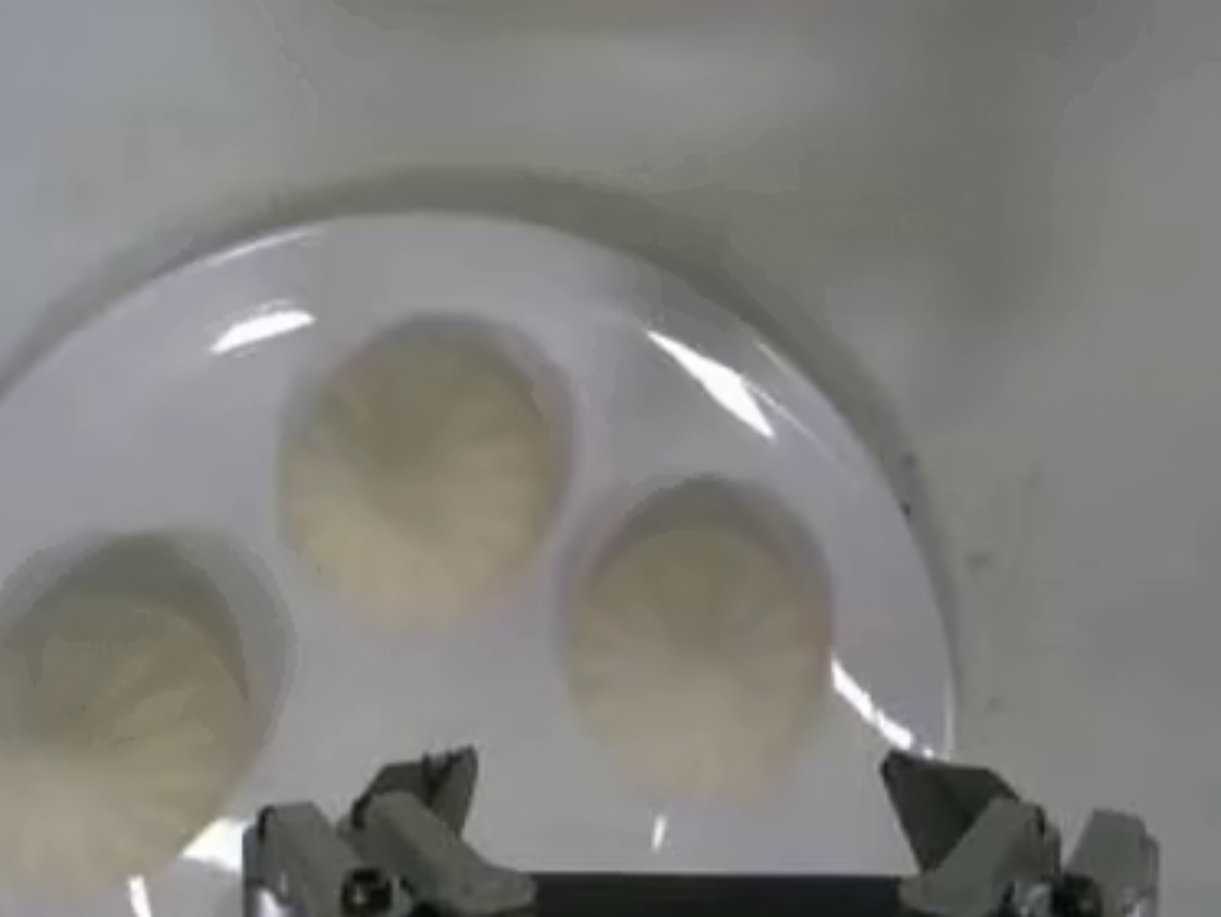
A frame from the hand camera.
[request] For a two-finger grasp, how wide is the baozi (mm)? Answer in a sentence.
[reply] Side to side, the width of the baozi is about 90mm.
[request] Camera-to-baozi range (mm)? Answer in a sentence.
[reply] The distance between the lens and the baozi is 341mm.
